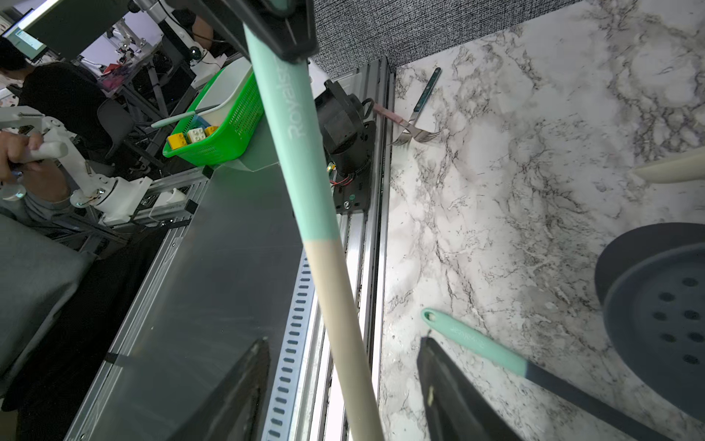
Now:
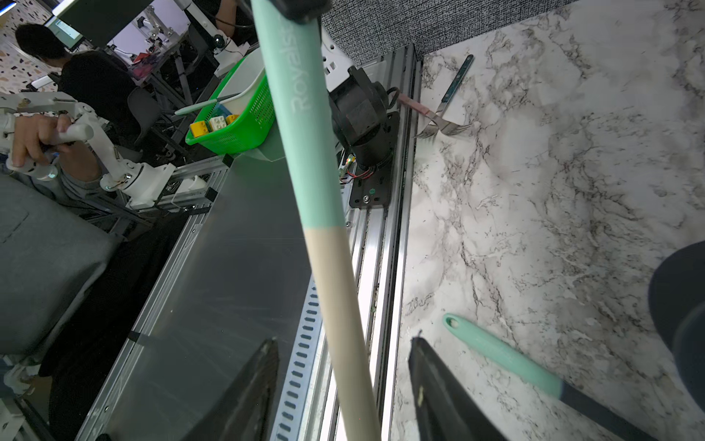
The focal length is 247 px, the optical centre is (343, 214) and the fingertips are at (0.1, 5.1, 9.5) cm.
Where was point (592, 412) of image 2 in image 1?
[553, 385]
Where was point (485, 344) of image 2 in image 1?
[460, 333]
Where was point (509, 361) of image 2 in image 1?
[482, 348]
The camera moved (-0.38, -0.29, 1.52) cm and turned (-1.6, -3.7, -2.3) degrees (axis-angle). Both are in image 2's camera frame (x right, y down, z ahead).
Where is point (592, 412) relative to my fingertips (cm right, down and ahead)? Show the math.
Same point in image 1: (553, 385)
Lens distortion: small
Corrected for the turn = (553, 385) rotated by (1.6, 3.7, 2.3) degrees = (570, 393)
Disparity in x = 570 − 592 = -22 px
Pixels from centre = 570 − 343 = 227 px
Depth = (focal length × move right − pixels from centre × move ahead) / disparity = (247 × (-0.38) − 227 × 1.52) / (-22) = (-93.86 − 345.04) / (-22) = -438.9 / (-22) = 19.9 cm
Right of the camera ≈ 20.1 cm
Down from the camera ≈ 14.9 cm
From the fingertips = (right, down, depth) − fingertips = (20.1, 14.9, 19.9) − (0.1, 5.1, 9.5) = (20.0, 9.8, 10.4) cm
If I closed now, would that point be between the fingertips? no
